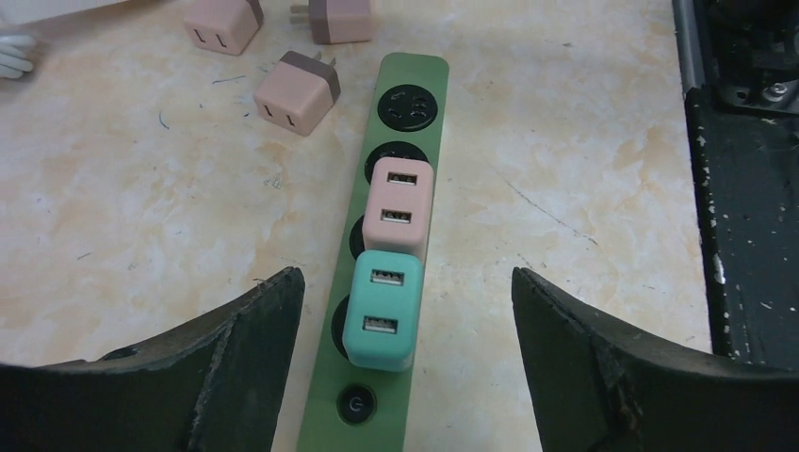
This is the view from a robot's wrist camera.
Vector, fingertips to the teal USB plug, camera axes x right, y down, z forward, cm.
(-0.9, 1.7, -0.1)
Could you estimate the x, y, z coordinates of the round socket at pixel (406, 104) relative to the camera? I'd like them in cm, and the axes are x right, y down, z forward.
(0.0, -7.5, 25.1)
